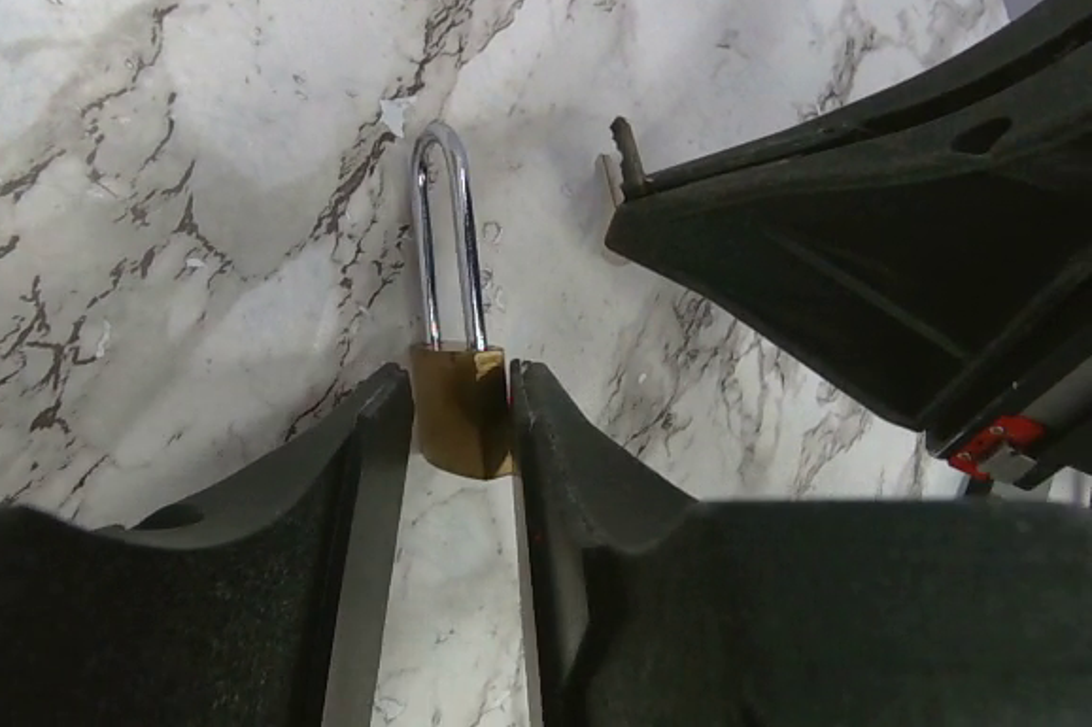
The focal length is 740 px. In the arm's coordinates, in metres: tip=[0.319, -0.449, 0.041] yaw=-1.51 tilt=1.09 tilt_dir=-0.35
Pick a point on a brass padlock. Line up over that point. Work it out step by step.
Brass padlock: at (460, 388)
Spot straight below the gripper: (458, 377)
Error right in the image ≈ 0.001 m
Error up in the image ≈ -0.002 m
Image right, in the arm's axes = (cos(yaw), sin(yaw)) = (cos(-1.51), sin(-1.51)) = (0.061, -0.998)
Image up, in the arm's axes = (-sin(yaw), cos(yaw)) = (0.998, 0.061)
Move = error right · image right + error up · image up = 0.001 · (0.061, -0.998) + (-0.002) · (0.998, 0.061) = (-0.002, -0.001) m
Target = tip + move = (0.319, -0.449) + (-0.002, -0.001) = (0.317, -0.450) m
Length of the move = √((-0.002)² + (-0.001)²) = 0.002 m
Already lined up (within 0.02 m)? 0.002 < 0.02, so yes
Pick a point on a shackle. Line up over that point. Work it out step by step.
Shackle: at (439, 135)
Spot straight below the gripper: (458, 377)
Error right in the image ≈ 0.009 m (measured parallel to the ground, though from here the point appears left of the landing spot)
Error up in the image ≈ 0.057 m
Image right, in the arm's axes = (cos(yaw), sin(yaw)) = (cos(-1.51), sin(-1.51)) = (0.061, -0.998)
Image up, in the arm's axes = (-sin(yaw), cos(yaw)) = (0.998, 0.061)
Move = error right · image right + error up · image up = 0.009 · (0.061, -0.998) + 0.057 · (0.998, 0.061) = (0.057, -0.006) m
Target = tip + move = (0.319, -0.449) + (0.057, -0.006) = (0.376, -0.455) m
Length of the move = √(0.057² + (-0.006)²) = 0.057 m
Already lined up (within 0.02 m)? 0.057 ≥ 0.02, so no
